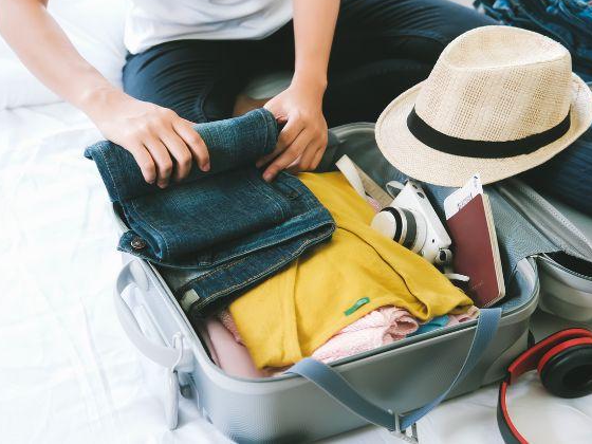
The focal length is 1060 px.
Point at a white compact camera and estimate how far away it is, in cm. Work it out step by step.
Position in the image: (414, 225)
Opposite edges: (392, 201), (449, 262)
Span in the image = sqrt((449 - 392)^2 + (262 - 201)^2) = 83 px
Actual span ≈ 9.6 cm
Distance from the camera = focal length * actual span / span in the image = 1060 * 9.6 / 83 = 122.6 cm
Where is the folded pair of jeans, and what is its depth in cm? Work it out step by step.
Position in the image: (216, 213)
Opposite edges: (116, 206), (332, 223)
Span in the image = sqrt((332 - 116)^2 + (223 - 206)^2) = 217 px
Actual span ≈ 23.4 cm
Distance from the camera = focal length * actual span / span in the image = 1060 * 23.4 / 217 = 114.3 cm
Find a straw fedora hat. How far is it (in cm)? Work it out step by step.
Position in the image: (487, 110)
Opposite edges: (380, 148), (576, 76)
Span in the image = sqrt((576 - 380)^2 + (148 - 76)^2) = 209 px
Actual span ≈ 24.5 cm
Distance from the camera = focal length * actual span / span in the image = 1060 * 24.5 / 209 = 124.3 cm
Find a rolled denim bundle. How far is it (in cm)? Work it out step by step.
Position in the image: (216, 137)
Opposite edges: (102, 176), (277, 131)
Span in the image = sqrt((277 - 102)^2 + (176 - 131)^2) = 181 px
Actual span ≈ 20.2 cm
Distance from the camera = focal length * actual span / span in the image = 1060 * 20.2 / 181 = 118.3 cm
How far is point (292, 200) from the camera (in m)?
1.19
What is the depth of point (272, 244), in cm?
113.7
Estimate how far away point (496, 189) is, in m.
1.26
